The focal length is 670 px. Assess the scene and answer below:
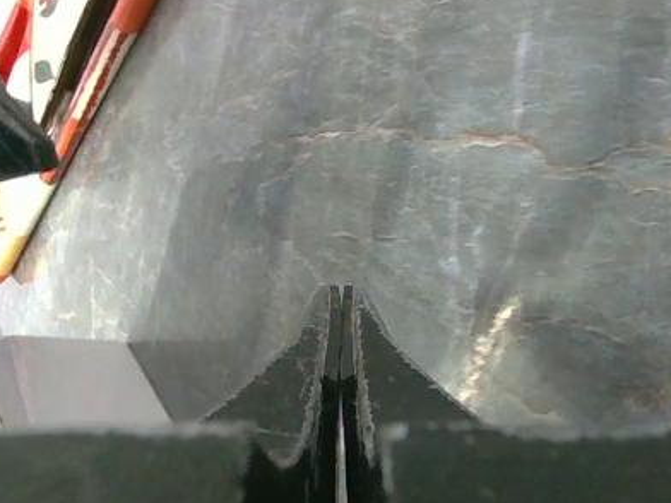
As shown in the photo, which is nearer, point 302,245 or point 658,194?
point 658,194

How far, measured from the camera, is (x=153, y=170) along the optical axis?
1.173 feet

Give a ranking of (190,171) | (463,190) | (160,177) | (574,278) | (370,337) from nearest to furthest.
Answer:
(370,337), (574,278), (463,190), (190,171), (160,177)

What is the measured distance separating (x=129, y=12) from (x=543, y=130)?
1.030 feet

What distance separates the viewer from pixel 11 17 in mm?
717

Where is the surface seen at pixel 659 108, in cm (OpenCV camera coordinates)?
(6.2, -2.7, 12.4)

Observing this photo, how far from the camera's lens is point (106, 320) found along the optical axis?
398mm

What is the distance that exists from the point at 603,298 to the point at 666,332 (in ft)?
0.05

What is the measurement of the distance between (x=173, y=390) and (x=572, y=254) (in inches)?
8.47

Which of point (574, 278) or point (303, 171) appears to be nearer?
point (574, 278)

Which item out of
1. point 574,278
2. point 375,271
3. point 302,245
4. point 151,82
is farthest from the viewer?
point 151,82

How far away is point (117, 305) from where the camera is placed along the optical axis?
0.38 metres

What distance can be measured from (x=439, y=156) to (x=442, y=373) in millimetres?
56

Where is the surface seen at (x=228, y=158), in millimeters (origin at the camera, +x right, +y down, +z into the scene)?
(-45, -39, 281)

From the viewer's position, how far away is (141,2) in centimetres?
38.0

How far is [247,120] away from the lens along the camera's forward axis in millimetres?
271

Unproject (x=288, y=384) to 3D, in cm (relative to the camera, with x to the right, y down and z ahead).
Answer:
(-0.6, 1.8, 9.3)

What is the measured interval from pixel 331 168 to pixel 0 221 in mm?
552

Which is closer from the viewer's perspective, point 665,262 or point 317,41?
point 665,262

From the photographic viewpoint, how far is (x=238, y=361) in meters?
0.26

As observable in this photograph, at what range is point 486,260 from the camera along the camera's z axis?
0.16 m

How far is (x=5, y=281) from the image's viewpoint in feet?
2.27

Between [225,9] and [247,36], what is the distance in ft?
0.11
